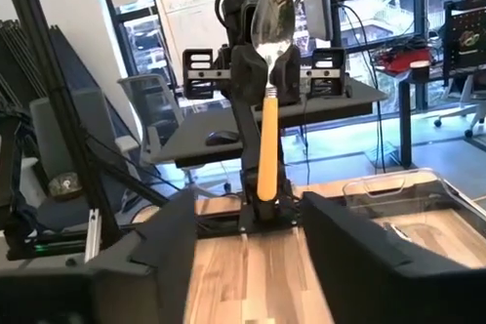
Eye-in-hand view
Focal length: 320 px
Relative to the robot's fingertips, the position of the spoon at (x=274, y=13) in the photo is higher.
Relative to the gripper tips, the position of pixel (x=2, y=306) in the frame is lower.
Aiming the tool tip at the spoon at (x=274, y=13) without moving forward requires 30 millimeters right and 69 millimeters up.
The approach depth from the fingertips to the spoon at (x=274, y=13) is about 205 millimeters.
